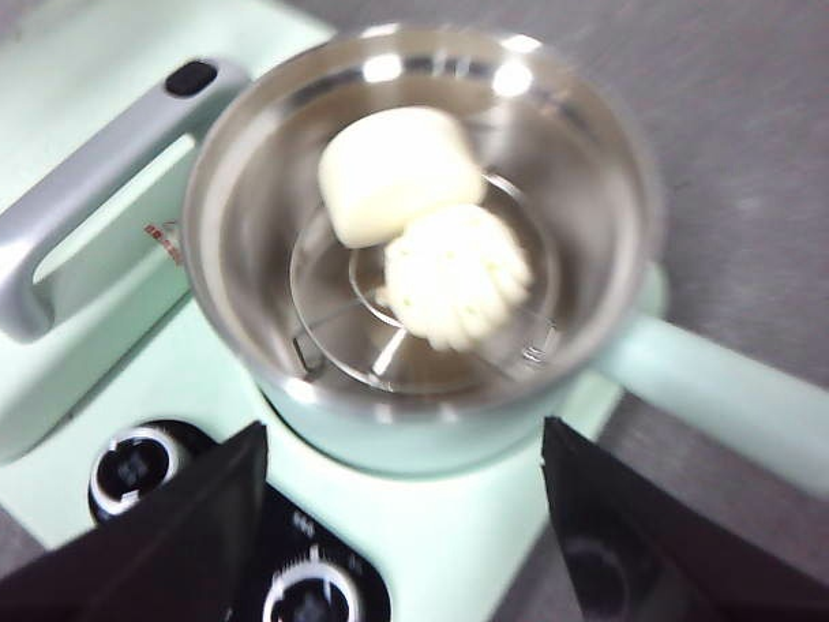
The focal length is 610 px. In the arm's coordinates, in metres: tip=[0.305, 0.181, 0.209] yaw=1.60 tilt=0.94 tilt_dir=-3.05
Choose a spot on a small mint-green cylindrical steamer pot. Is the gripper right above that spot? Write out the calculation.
Small mint-green cylindrical steamer pot: pixel (382, 403)
Spot straight below the gripper: (433, 554)
Error right in the picture ≈ -0.010 m
Error up in the picture ≈ 0.025 m
Picture right, in the arm's axes = (cos(yaw), sin(yaw)) = (cos(1.60), sin(1.60)) = (-0.029, 1.000)
Picture up, in the arm's axes = (-sin(yaw), cos(yaw)) = (-1.000, -0.029)
Move = error right · picture right + error up · picture up = -0.010 · (-0.029, 1.000) + 0.025 · (-1.000, -0.029) = (-0.025, -0.011) m
Goal = tip + move = (0.305, 0.181) + (-0.025, -0.011) = (0.280, 0.170) m
Length of the move = √((-0.025)² + (-0.011)²) = 0.027 m
Lined up (within 0.02 m)? 0.027 ≥ 0.02, so no
